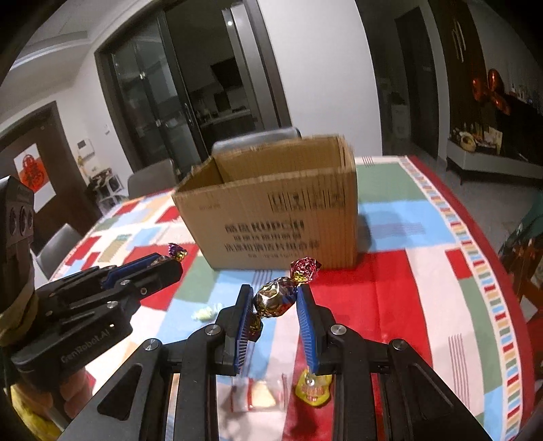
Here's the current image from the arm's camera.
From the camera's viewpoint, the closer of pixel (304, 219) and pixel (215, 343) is pixel (215, 343).
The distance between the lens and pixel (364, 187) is 44.8 centimetres.
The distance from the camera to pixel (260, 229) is 26.1 centimetres.
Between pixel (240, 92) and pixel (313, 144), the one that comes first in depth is pixel (313, 144).
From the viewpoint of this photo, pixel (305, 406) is 15.7 centimetres away.
